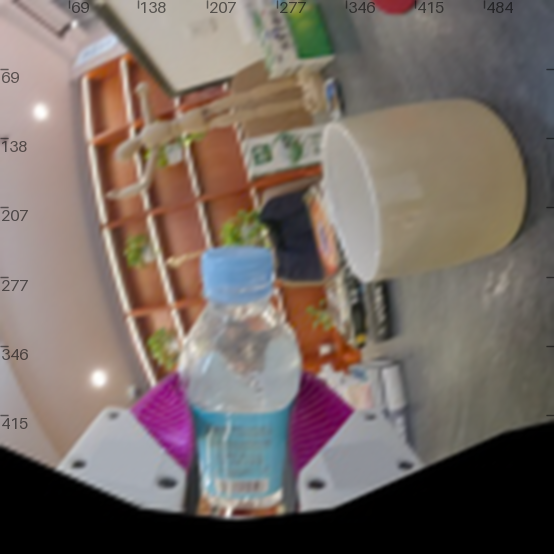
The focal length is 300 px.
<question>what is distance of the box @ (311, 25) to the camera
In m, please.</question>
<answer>0.26</answer>
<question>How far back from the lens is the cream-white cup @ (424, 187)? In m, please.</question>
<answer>0.10</answer>
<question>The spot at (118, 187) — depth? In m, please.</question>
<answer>2.25</answer>
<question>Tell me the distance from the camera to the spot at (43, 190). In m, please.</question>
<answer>1.62</answer>
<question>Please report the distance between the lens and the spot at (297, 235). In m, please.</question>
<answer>1.00</answer>
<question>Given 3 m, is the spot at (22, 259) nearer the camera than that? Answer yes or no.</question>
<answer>Yes.</answer>
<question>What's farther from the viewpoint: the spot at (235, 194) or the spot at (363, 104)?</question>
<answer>spot at (235, 194)</answer>
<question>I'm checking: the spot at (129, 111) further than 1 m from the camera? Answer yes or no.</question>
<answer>Yes.</answer>
